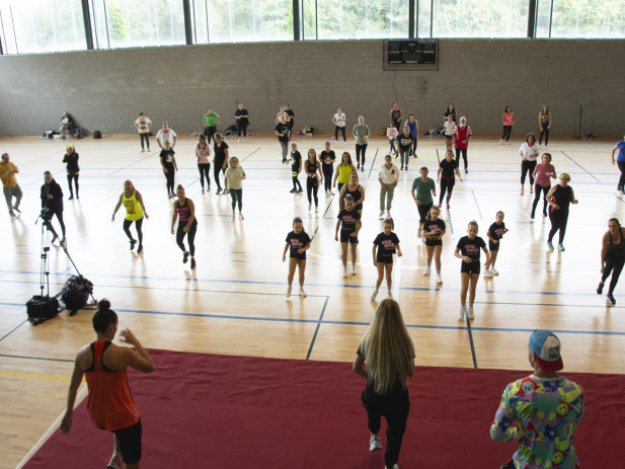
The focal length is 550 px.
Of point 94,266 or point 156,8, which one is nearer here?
point 94,266

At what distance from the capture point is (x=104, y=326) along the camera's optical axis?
457cm

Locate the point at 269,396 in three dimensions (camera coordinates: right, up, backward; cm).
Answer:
(-54, -206, -705)

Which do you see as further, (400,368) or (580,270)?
(580,270)

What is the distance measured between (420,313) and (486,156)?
14974 mm

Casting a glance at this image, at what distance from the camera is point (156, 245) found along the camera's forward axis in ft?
42.8

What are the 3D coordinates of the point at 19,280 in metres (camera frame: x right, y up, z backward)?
(-5.95, -0.93, -11.32)

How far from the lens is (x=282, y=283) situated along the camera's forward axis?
1081 centimetres

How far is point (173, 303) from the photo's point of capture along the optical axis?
10.0 m

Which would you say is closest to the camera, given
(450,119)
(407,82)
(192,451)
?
(192,451)

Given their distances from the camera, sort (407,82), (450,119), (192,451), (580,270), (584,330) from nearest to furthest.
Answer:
(192,451) → (584,330) → (580,270) → (450,119) → (407,82)

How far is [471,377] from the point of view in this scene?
7.36m

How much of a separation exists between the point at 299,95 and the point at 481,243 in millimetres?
21102

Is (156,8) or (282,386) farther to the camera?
(156,8)

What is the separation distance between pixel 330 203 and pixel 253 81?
48.4 feet

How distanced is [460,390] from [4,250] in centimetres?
1099

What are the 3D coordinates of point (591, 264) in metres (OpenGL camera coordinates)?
(5.70, -0.62, -11.27)

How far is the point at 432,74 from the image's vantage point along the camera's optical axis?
26937 mm

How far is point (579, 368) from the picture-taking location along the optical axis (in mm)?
7612

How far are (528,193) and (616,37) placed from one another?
44.3 feet

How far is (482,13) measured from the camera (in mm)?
25929

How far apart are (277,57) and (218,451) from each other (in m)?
24.6

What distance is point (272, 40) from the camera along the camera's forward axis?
28.1 meters
